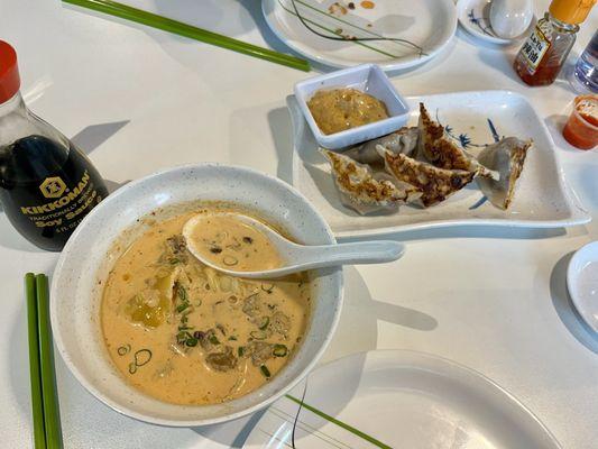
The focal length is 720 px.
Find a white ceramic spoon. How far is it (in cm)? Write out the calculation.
Position in the image: (302, 253)
Endpoints: (187, 244), (401, 255)
Apparent size = √((401 - 187)² + (255 - 244)²) = 214 px
True size ≈ 13.0 cm
Depth = focal length · true size / apparent size = 720 · 13.0 / 214 = 43.7 cm
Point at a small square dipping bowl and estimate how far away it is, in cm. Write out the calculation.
Position in the image: (364, 84)
Endpoints: (297, 101), (407, 107)
Apparent size = √((407 - 297)² + (107 - 101)²) = 110 px
True size ≈ 8.9 cm
Depth = focal length · true size / apparent size = 720 · 8.9 / 110 = 58.3 cm
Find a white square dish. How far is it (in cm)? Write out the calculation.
Position in the image: (469, 201)
Endpoints: (294, 176), (559, 167)
Apparent size = √((559 - 294)² + (176 - 167)²) = 265 px
True size ≈ 20.9 cm
Depth = focal length · true size / apparent size = 720 · 20.9 / 265 = 56.8 cm
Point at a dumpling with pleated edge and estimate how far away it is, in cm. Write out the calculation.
Position in the image: (367, 186)
Endpoints: (320, 150), (413, 201)
Apparent size = √((413 - 320)² + (201 - 150)²) = 106 px
True size ≈ 7.8 cm
Depth = focal length · true size / apparent size = 720 · 7.8 / 106 = 53.0 cm
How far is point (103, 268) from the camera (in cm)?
45.1
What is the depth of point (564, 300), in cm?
51.4
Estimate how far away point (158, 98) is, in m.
0.608
